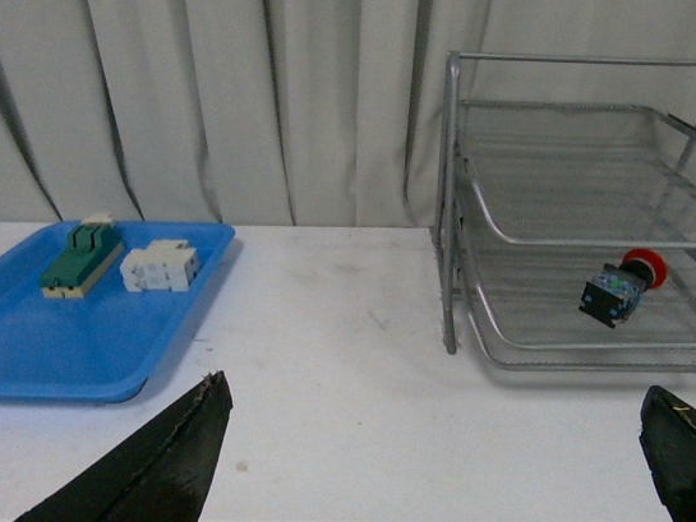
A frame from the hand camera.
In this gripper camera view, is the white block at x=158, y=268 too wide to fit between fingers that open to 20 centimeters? No
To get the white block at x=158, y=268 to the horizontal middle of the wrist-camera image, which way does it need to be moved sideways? Right
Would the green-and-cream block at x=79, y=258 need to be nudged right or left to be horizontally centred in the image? Right
